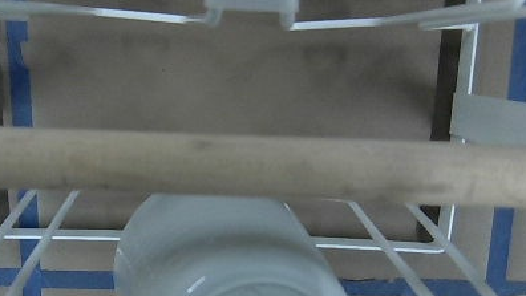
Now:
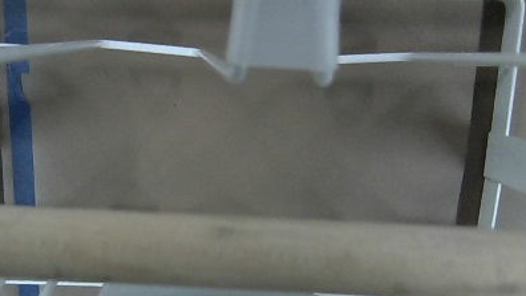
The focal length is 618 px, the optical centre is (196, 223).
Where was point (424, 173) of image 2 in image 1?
[395, 131]
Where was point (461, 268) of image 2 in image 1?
[398, 171]
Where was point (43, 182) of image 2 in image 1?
hidden
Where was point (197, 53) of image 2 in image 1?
[183, 20]
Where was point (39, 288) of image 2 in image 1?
[38, 240]
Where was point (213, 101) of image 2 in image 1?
[199, 66]
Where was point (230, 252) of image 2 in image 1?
[208, 161]
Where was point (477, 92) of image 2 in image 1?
[443, 56]
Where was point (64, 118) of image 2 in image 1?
[60, 83]
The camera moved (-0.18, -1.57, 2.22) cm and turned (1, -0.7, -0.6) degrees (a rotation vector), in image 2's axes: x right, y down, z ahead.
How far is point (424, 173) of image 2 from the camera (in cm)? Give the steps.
In image 1: (395, 131)
Lens distortion: small
With the camera's turn undone = (395, 131) rotated by (-1, 0.7, 0.6) degrees = (404, 144)
Shift in y = 144 − 173 = -29 px
Pixels from centre = 144 − 223 = -79 px
Depth = (focal length × move down − pixels from centre × move ahead) ÷ shift = (618 × (-1.57) − (-79) × 2.22) ÷ (-29) = (-970.26 − (-175.38)) ÷ (-29) = -794.88 ÷ (-29) = 27.4 cm
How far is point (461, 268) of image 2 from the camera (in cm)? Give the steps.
In image 1: (398, 171)
Lens distortion: small
With the camera's turn undone = (398, 171) rotated by (-1, 0.7, 0.6) degrees = (407, 184)
Shift in y = 184 − 268 = -84 px
Pixels from centre = 184 − 223 = -39 px
Depth = (focal length × move down − pixels from centre × move ahead) ÷ shift = (618 × (-1.57) − (-39) × 2.22) ÷ (-84) = (-970.26 − (-86.58)) ÷ (-84) = -883.68 ÷ (-84) = 10.5 cm
